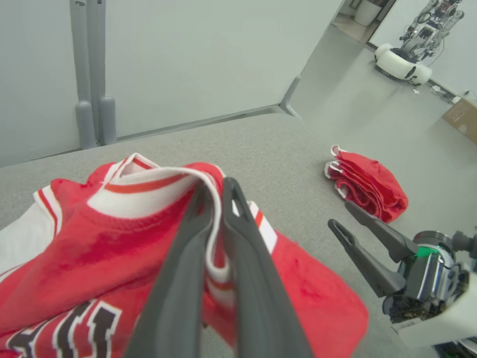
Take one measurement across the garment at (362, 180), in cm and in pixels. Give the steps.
Real span ~ 15.6 cm
Edge pixels: (330, 161), (407, 207)
Span in pixels = sqrt((407 - 330)**2 + (207 - 161)**2) = 90 px
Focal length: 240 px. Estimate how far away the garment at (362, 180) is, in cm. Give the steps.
Distance = focal length * real span / span in pixels = 240 * 15.6 / 90 = 41.6 cm
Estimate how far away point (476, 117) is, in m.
1.888
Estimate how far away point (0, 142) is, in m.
0.545
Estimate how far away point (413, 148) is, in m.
1.618
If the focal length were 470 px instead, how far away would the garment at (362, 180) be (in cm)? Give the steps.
Distance = focal length * real span / span in pixels = 470 * 15.6 / 90 = 81.5 cm
